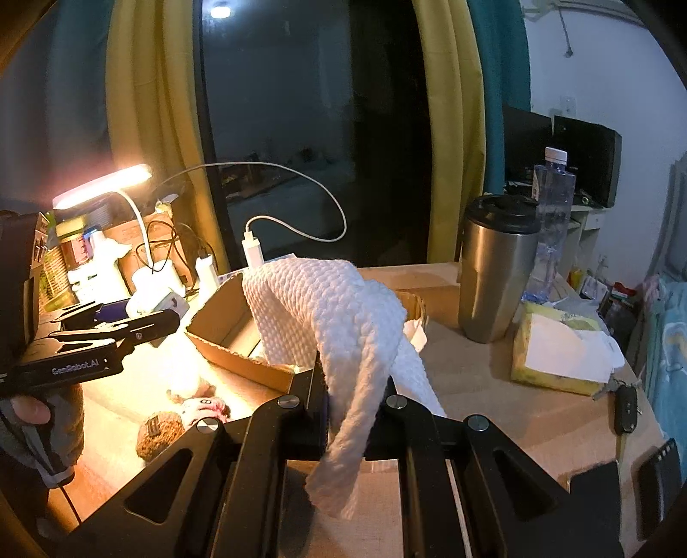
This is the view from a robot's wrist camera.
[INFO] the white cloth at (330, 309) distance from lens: 3.8 inches
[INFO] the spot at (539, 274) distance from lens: 11.8 inches
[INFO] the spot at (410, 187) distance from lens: 35.3 inches
